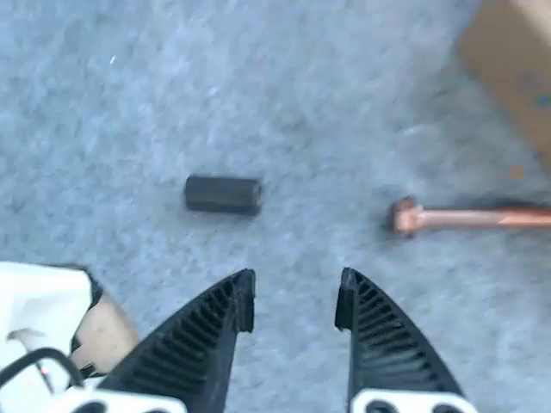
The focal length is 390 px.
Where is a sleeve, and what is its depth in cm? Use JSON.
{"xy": [223, 194], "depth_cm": 17.5}
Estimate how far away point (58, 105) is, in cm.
20.4
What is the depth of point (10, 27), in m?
0.213
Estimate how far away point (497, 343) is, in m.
0.171
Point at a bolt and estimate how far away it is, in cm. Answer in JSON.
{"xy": [469, 217], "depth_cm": 17.2}
